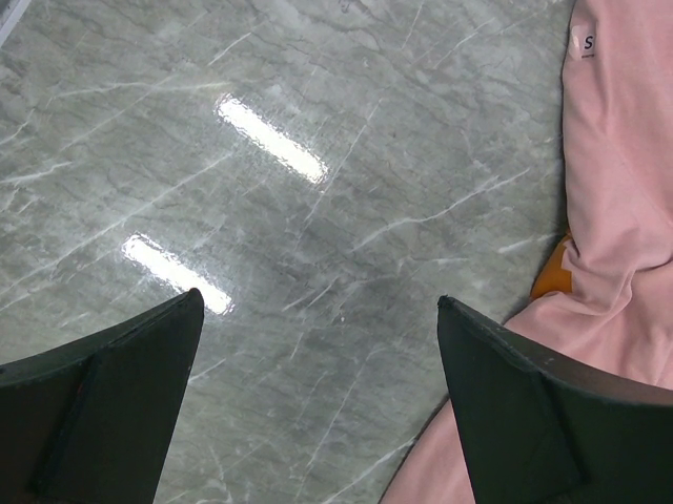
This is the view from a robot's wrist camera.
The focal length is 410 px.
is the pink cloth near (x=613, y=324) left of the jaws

no

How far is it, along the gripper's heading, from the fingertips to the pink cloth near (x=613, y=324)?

about 6.3 cm

